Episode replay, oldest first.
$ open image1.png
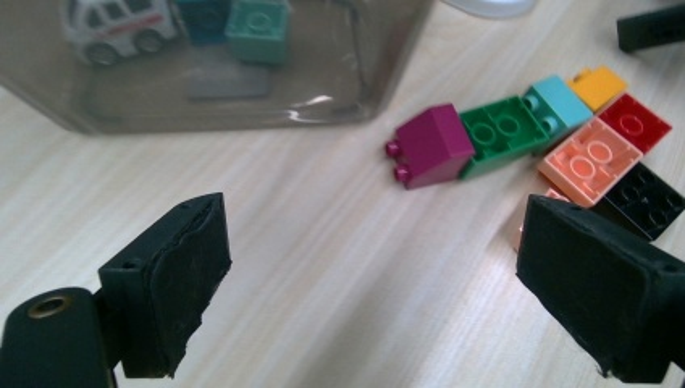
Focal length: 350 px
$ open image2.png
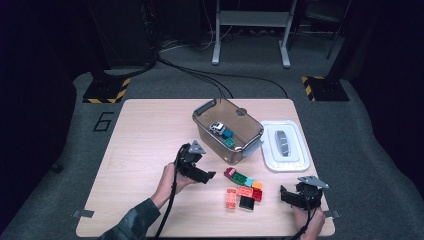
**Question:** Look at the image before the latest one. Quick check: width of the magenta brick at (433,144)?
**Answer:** Probably around 4.2 cm.

